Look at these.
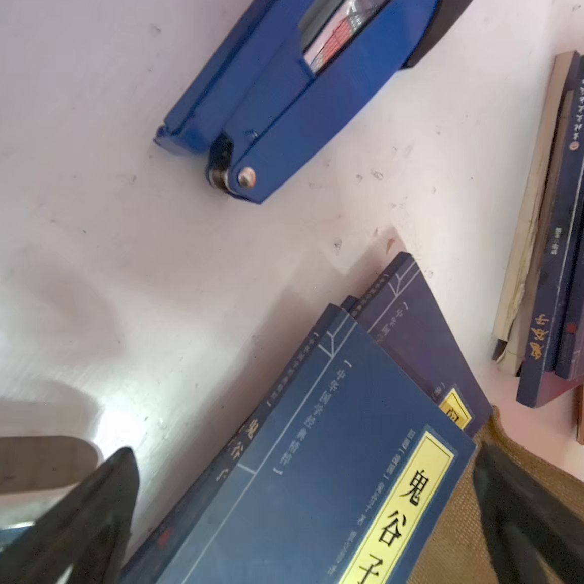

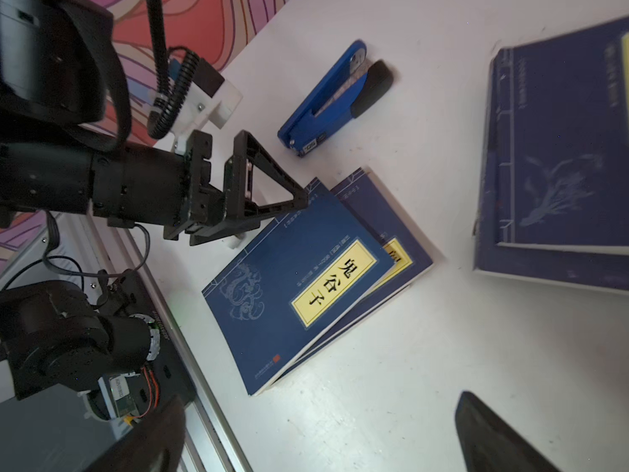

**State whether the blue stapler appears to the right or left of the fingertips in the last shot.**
right

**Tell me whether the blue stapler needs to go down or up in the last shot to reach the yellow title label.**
down

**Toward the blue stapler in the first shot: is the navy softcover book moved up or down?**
up

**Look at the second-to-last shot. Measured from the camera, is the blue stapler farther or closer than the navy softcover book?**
closer

